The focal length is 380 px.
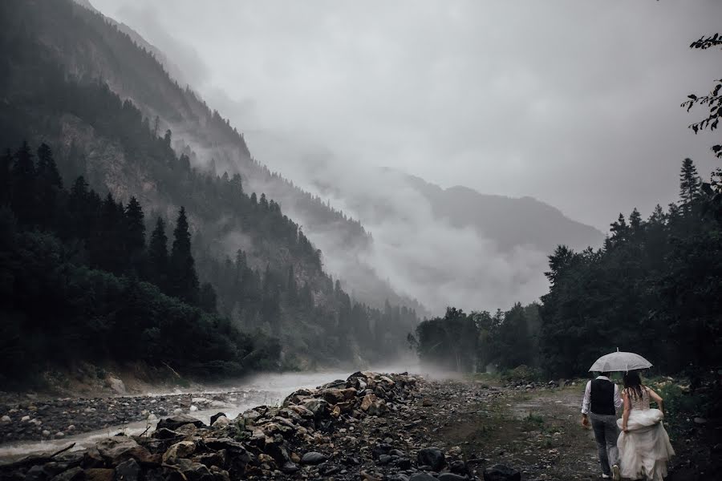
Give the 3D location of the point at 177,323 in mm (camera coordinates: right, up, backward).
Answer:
(-23260, -10536, -48719)

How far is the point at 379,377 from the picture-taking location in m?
26.3

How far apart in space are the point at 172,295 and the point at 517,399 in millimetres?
60062

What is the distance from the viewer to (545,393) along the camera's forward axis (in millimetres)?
30250

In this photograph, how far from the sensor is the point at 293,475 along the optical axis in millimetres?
10609

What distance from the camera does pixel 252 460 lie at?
421 inches

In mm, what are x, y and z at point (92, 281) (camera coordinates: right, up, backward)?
(-28612, -4405, -40938)

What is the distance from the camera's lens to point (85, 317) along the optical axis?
37188mm

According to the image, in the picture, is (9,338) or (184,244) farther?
(184,244)

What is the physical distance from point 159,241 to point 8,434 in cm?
6068

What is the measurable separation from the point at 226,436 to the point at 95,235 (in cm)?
6546

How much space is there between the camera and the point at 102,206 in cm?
7512

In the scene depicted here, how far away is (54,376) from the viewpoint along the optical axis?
31000 mm

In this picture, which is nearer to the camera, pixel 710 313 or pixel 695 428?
pixel 695 428

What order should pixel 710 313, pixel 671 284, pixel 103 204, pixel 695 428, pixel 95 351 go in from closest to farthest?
pixel 695 428
pixel 710 313
pixel 671 284
pixel 95 351
pixel 103 204

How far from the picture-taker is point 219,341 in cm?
5412

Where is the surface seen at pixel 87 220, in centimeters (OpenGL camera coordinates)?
(-4682, 351, -6581)

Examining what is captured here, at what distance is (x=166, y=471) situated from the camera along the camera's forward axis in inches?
369

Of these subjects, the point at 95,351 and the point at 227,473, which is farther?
the point at 95,351

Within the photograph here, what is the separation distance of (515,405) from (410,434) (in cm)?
1217

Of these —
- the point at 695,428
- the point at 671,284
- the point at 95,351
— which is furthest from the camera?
the point at 95,351

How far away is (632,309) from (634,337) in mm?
4079

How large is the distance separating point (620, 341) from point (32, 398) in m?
49.8
